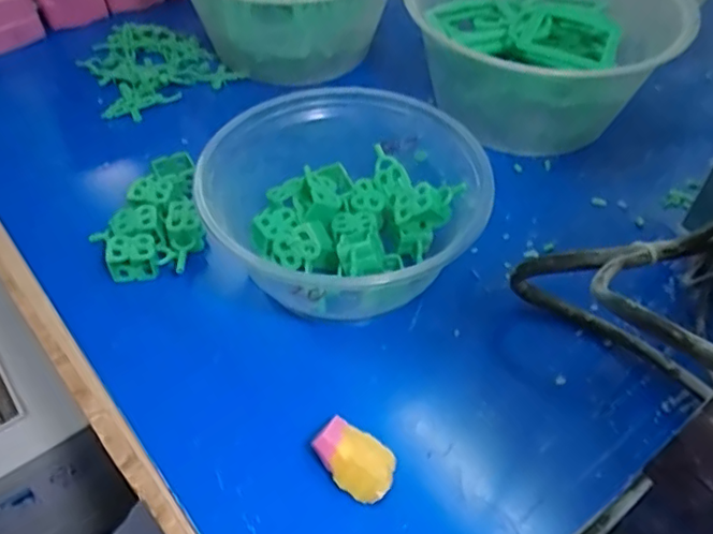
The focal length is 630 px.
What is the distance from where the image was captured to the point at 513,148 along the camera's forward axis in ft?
1.311

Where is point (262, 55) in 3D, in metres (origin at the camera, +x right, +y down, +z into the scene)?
(-0.063, -0.142, 0.423)

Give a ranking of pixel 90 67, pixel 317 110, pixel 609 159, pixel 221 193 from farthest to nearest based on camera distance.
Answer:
pixel 90 67, pixel 609 159, pixel 317 110, pixel 221 193

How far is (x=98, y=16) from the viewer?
497 millimetres

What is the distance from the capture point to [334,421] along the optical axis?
263 mm

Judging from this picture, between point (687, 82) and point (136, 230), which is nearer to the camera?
point (136, 230)

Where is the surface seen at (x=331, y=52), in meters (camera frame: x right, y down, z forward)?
(-0.017, -0.143, 0.420)

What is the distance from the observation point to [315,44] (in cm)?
41.9

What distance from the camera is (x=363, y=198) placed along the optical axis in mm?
336

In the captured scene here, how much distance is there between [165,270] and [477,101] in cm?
20.9

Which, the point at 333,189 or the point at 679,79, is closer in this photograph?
the point at 333,189

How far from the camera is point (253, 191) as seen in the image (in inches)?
13.21

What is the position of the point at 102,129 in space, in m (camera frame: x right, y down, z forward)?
(-0.166, -0.090, 0.412)

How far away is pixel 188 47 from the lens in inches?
18.09

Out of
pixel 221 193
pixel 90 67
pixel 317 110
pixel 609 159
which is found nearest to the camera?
pixel 221 193

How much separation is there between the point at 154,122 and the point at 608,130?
30.0 centimetres

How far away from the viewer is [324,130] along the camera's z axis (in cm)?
34.6

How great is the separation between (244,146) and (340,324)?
104 mm

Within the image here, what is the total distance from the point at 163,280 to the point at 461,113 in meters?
0.211

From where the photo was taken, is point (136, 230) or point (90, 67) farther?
point (90, 67)

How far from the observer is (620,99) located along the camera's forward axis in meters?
0.372

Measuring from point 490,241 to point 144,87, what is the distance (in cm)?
25.3

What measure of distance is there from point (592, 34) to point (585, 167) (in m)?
0.083
